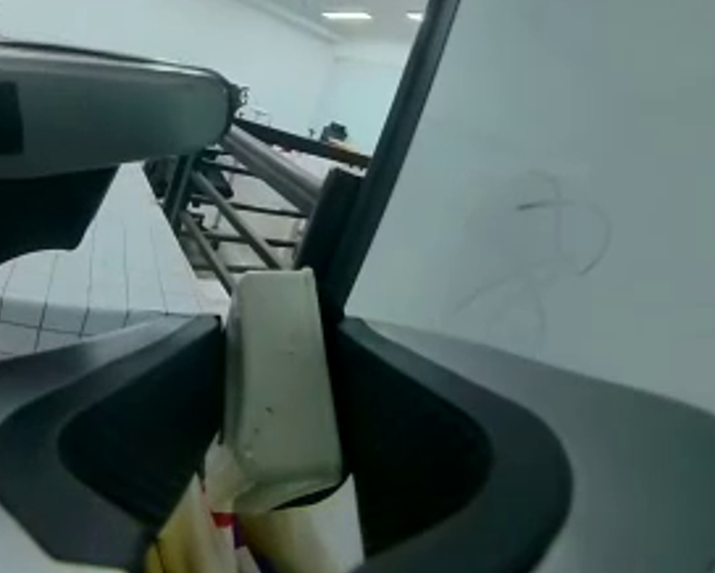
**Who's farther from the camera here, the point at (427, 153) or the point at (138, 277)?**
I'd go with the point at (138, 277).

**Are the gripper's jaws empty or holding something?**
Holding something

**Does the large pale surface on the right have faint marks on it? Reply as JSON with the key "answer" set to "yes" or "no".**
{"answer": "yes"}

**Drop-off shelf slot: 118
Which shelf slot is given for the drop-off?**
Slot 118

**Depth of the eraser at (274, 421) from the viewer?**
It's 10.3 centimetres away.

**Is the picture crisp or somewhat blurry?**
Somewhat blurry

